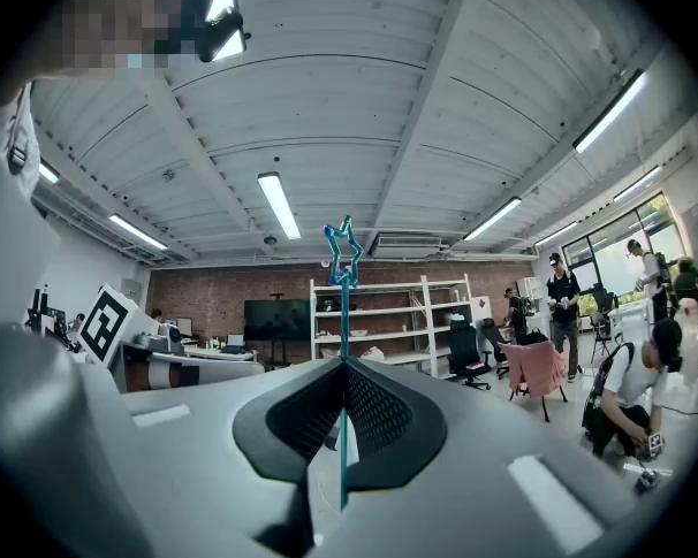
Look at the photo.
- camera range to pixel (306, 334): 2.8 metres
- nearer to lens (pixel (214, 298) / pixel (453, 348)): pixel (453, 348)
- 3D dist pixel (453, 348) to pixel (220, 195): 3.9 metres
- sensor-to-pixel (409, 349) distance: 3.2 metres
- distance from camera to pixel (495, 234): 3.3 metres
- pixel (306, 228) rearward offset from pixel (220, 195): 1.2 metres
